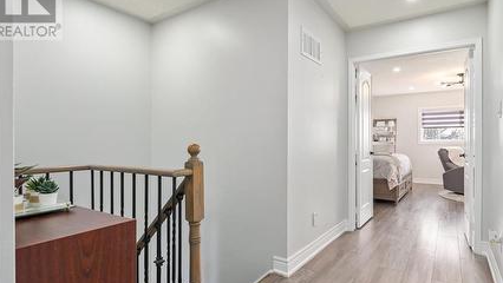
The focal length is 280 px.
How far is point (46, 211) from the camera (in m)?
1.358
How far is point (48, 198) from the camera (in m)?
1.415
